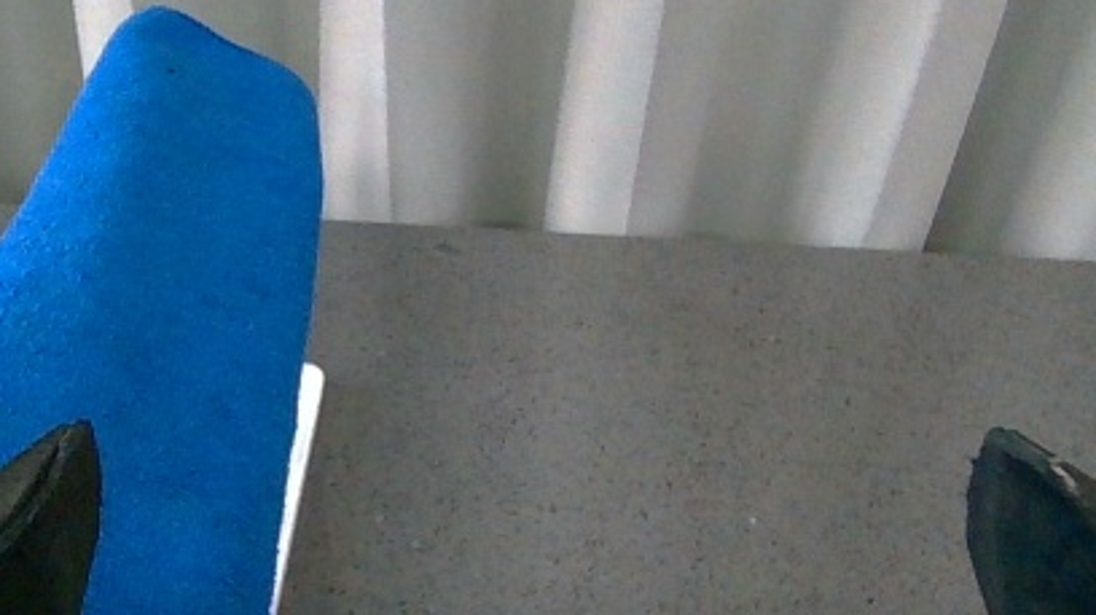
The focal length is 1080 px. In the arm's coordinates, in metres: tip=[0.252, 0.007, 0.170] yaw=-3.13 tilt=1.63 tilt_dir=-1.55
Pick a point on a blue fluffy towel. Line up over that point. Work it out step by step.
Blue fluffy towel: at (138, 307)
Spot straight below the gripper: below the picture
Gap right in the picture ≈ -0.091 m
Gap up in the picture ≈ 0.191 m
Picture right, in the arm's axes = (cos(yaw), sin(yaw)) = (cos(-3.13), sin(-3.13)) = (-1.000, -0.012)
Picture up, in the arm's axes = (-sin(yaw), cos(yaw)) = (0.012, -1.000)
Move = gap right * picture right + gap up * picture up = -0.091 * (-1.000, -0.012) + 0.191 * (0.012, -1.000) = (0.093, -0.190) m
New position = tip + move = (0.252, 0.007) + (0.093, -0.190) = (0.345, -0.183) m
Distance to move = sqrt(0.093^2 + (-0.190)^2) = 0.212 m
Lined up before moving (within 0.02 m)? 0.212 >= 0.02, so no
